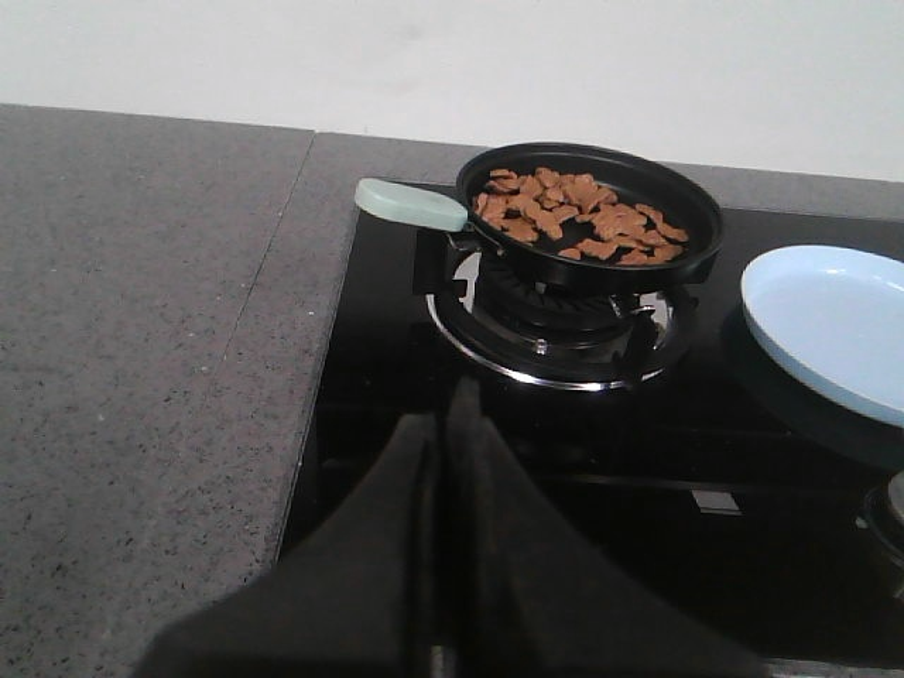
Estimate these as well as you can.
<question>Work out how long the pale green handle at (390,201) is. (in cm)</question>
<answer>roughly 6.1 cm</answer>
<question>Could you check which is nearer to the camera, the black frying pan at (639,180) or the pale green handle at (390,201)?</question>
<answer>the pale green handle</answer>
